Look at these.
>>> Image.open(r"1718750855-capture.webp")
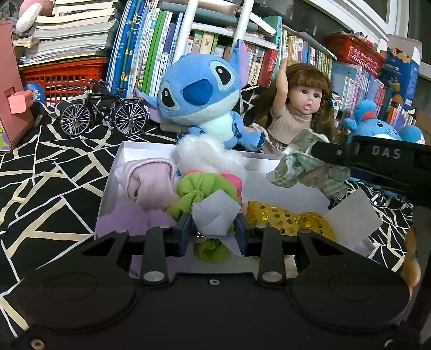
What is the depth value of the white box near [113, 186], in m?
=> 0.191 m
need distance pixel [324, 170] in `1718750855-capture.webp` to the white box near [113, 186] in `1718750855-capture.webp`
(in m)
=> 0.219 m
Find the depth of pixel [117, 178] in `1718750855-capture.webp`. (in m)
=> 0.197 m
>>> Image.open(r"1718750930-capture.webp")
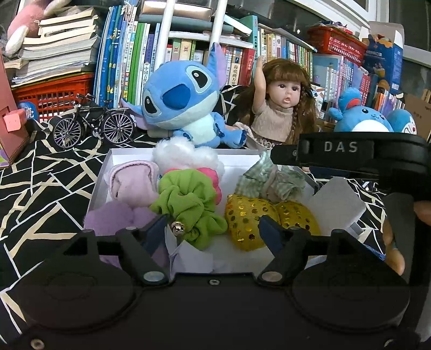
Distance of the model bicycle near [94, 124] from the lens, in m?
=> 0.354 m
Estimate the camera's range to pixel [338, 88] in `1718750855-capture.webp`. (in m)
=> 0.488 m
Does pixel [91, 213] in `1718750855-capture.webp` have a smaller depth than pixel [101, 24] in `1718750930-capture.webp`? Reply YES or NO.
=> YES
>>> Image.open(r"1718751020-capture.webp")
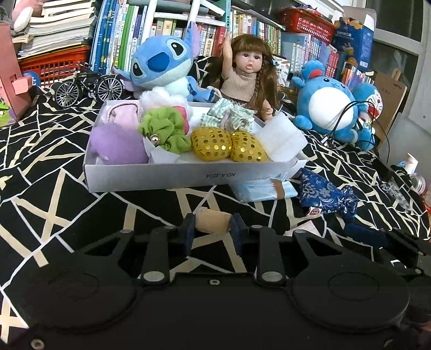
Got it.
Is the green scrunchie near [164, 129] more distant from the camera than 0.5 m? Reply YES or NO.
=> NO
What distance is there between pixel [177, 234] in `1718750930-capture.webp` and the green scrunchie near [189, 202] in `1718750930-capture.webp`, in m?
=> 0.033 m
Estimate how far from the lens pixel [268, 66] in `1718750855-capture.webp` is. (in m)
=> 0.415 m
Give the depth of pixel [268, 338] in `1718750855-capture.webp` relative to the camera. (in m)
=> 0.034 m
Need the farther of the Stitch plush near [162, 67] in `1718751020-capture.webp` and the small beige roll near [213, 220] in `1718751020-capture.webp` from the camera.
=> the Stitch plush
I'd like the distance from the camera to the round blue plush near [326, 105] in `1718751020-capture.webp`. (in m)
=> 0.489 m
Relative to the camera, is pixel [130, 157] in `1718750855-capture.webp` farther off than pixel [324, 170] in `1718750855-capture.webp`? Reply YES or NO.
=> YES
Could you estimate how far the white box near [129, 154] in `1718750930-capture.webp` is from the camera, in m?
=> 0.287 m
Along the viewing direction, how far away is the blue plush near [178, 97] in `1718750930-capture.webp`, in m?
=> 0.309 m
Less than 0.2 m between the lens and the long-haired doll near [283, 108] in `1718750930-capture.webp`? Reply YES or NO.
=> NO
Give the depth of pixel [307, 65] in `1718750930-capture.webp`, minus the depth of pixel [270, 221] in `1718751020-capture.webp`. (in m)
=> 0.298 m
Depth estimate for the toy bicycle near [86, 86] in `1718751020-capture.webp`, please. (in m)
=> 0.388 m
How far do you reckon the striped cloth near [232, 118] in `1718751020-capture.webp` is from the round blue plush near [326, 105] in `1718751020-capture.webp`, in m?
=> 0.356 m
